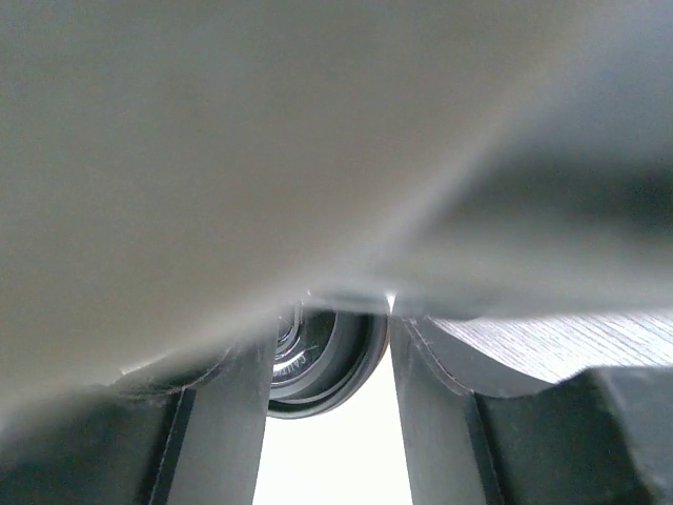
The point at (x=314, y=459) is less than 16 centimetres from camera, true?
No.
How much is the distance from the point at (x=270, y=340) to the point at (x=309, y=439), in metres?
About 0.193 metres.
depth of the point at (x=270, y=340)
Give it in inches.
About 5.2 inches.
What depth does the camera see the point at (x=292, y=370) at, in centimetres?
About 16.9 centimetres.
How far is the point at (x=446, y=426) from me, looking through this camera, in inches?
About 2.7 inches.
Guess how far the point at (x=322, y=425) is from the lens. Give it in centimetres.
About 29.1 centimetres.
